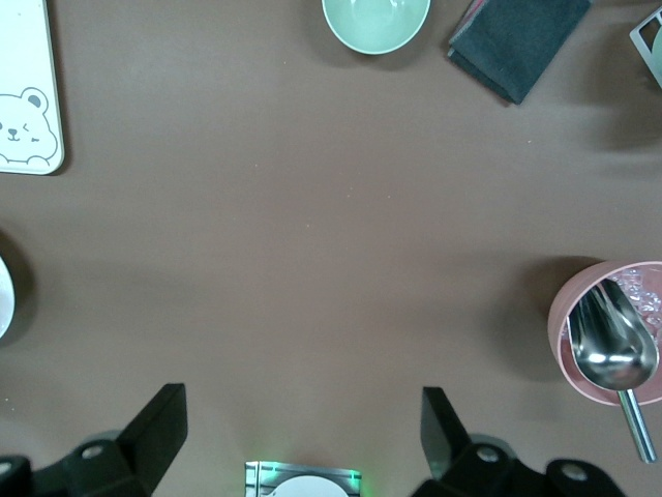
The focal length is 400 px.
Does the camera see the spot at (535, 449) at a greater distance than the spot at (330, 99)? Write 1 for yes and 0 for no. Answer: 1
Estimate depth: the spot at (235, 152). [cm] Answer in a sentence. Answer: In this image, the depth of the spot at (235, 152) is roughly 53.4cm.
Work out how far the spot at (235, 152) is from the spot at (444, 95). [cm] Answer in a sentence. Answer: Measured point to point, the spot at (235, 152) and the spot at (444, 95) are 28.2cm apart.
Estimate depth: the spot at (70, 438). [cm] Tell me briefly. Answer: Measured from the camera, the spot at (70, 438) is 66.3cm away.
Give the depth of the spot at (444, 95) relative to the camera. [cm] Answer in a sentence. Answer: Judging by eye, the spot at (444, 95) is 50.9cm from the camera.
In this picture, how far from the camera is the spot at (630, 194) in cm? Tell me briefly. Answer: The camera is separated from the spot at (630, 194) by 53.3cm.
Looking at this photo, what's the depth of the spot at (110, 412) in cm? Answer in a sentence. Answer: The z-distance from the camera to the spot at (110, 412) is 64.8cm.
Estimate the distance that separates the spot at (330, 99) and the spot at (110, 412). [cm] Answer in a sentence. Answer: In the real scene, the spot at (330, 99) and the spot at (110, 412) are separated by 59.8cm, point to point.
